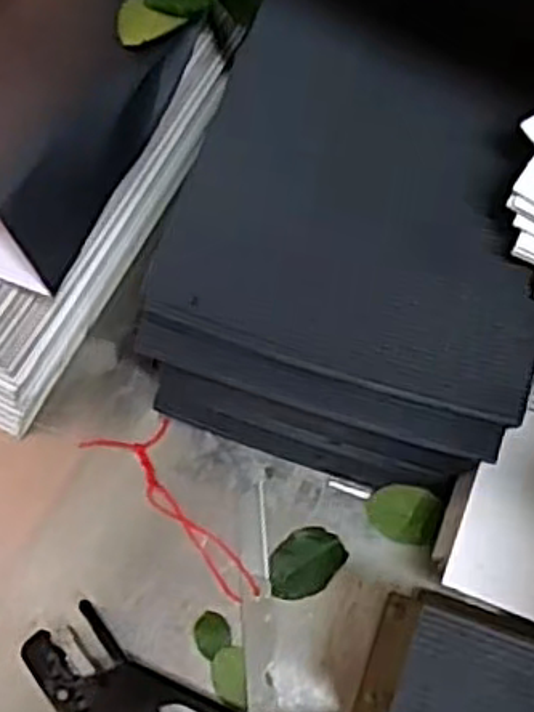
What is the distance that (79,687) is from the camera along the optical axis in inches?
22.28

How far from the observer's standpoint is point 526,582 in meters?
0.526

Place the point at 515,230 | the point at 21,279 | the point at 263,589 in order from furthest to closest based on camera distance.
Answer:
1. the point at 263,589
2. the point at 21,279
3. the point at 515,230

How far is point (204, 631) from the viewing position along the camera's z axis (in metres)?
0.599

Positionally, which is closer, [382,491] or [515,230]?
[515,230]

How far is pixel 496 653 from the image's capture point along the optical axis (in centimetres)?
41.0

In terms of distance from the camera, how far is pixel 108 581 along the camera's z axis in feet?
2.020

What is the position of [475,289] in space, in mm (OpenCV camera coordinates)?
(110, -35, 494)

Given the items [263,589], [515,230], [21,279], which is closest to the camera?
[515,230]

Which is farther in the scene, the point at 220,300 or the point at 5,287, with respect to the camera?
the point at 5,287

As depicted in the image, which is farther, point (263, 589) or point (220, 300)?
point (263, 589)

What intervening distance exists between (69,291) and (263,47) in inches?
8.25

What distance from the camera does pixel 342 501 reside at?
0.630 m

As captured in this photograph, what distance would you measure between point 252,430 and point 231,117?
0.213 metres

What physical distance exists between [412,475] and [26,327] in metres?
0.266

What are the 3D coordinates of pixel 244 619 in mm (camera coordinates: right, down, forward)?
(-15, 170, 599)

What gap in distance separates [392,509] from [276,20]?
1.040 feet

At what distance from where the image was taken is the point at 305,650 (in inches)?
23.53

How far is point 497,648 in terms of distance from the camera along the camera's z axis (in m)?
0.411

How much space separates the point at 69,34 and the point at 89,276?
0.175 m

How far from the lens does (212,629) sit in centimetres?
59.9

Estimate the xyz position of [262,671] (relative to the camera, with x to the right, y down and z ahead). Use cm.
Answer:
(-0.3, 20.0, 58.9)

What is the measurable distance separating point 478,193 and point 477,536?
0.193 meters
